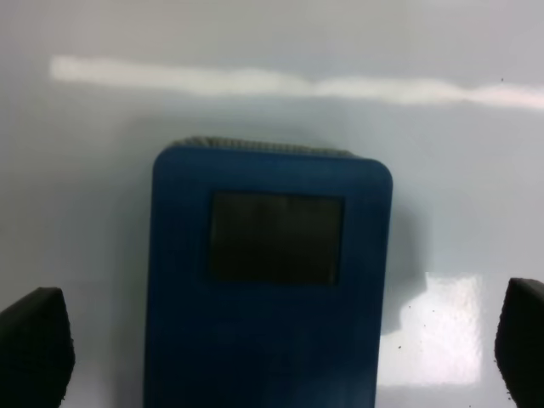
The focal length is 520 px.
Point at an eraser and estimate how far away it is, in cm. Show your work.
Position in the image: (268, 281)
Endpoints: (149, 271), (384, 281)
Apparent size = √((384 - 149)² + (281 - 271)²) = 235 px
Real size ≈ 5.1 cm
Distance from the camera = focal length × real size / apparent size = 520 × 5.1 / 235 = 11.3 cm
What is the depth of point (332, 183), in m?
0.113
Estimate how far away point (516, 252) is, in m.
0.145
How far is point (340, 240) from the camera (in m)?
0.113
